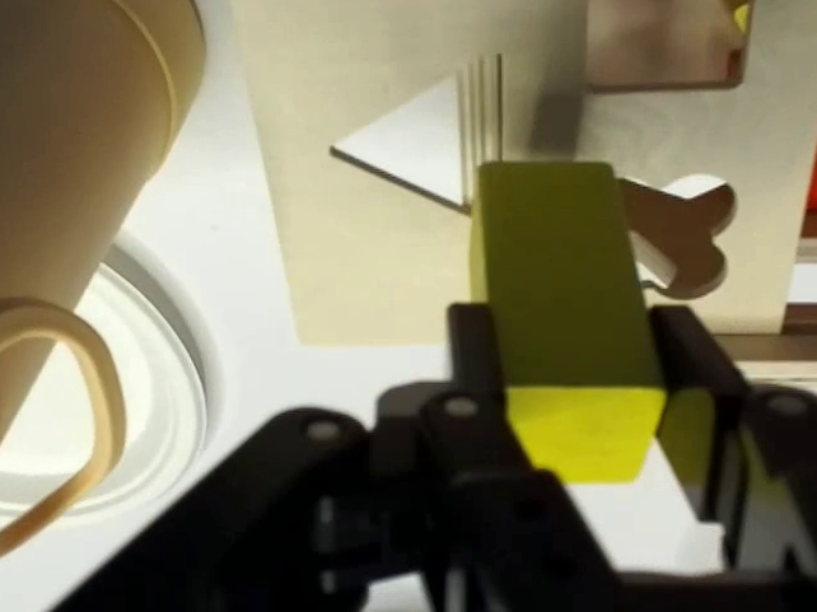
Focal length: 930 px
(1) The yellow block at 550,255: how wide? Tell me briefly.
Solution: Maybe 0.026 m.
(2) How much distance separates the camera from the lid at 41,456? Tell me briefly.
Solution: 0.516 m from the camera.
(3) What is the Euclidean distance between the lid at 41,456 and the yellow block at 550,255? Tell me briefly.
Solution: Close to 0.427 m.
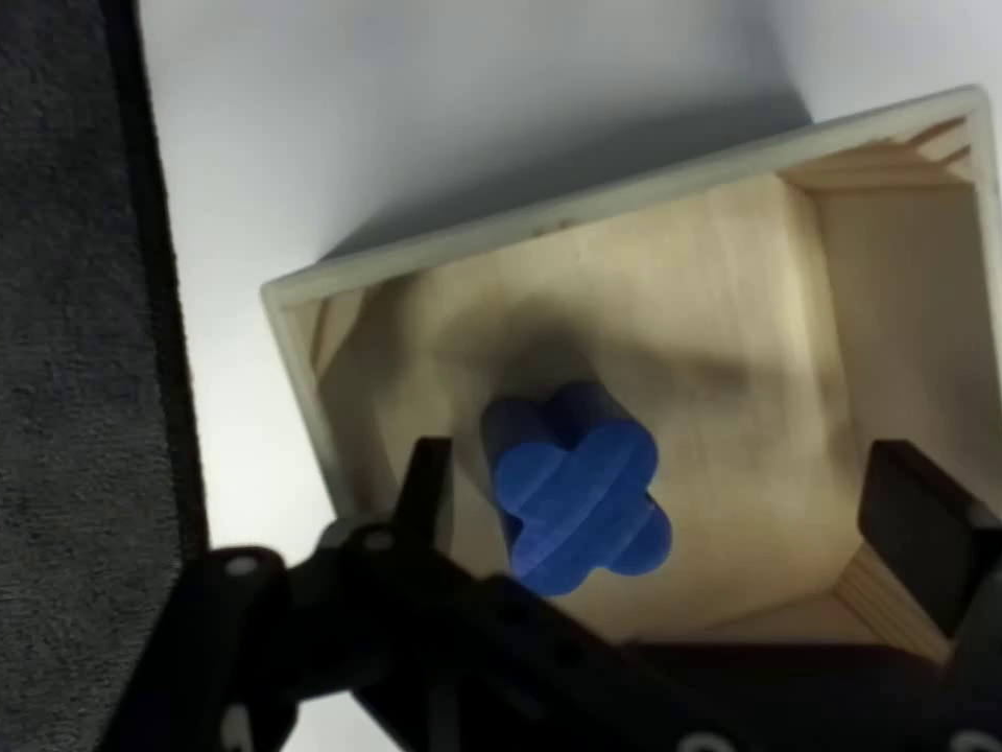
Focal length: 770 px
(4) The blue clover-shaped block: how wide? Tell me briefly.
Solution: Maybe 0.035 m.
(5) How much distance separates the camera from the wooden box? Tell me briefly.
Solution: 0.198 m from the camera.
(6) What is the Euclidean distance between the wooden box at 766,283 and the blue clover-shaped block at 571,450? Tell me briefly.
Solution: Close to 0.076 m.
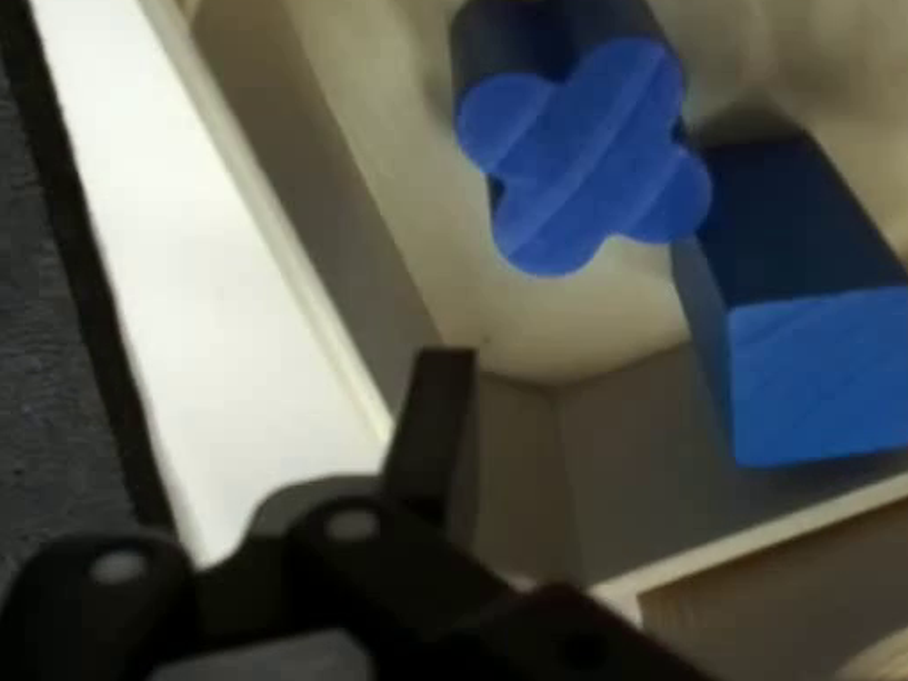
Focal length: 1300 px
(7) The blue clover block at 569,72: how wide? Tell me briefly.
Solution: Maybe 0.035 m.
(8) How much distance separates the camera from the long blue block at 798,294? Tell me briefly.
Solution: 0.198 m from the camera.
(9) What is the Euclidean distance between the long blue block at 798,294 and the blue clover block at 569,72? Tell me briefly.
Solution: Close to 0.048 m.
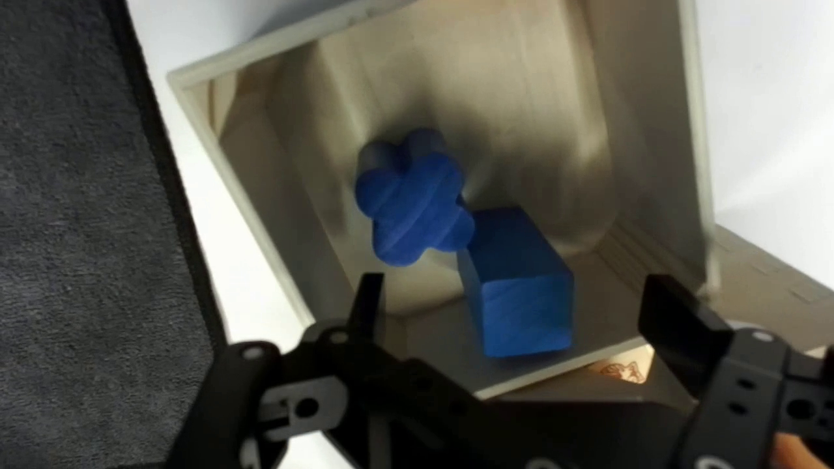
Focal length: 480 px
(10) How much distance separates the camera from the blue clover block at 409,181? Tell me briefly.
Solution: 0.153 m from the camera.
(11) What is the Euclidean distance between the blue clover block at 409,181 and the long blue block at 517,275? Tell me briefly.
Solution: Close to 0.046 m.
